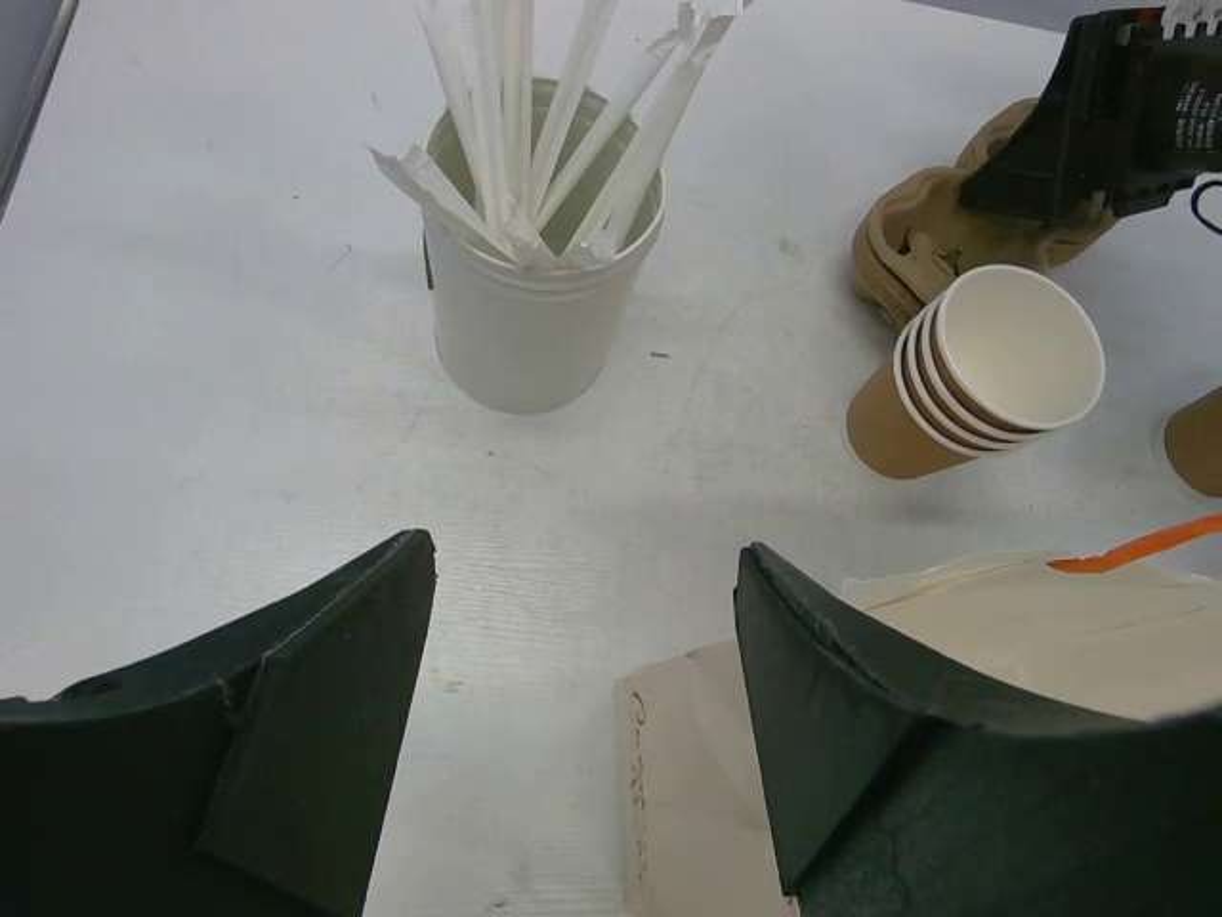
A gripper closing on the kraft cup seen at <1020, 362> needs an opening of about 0.09 m.
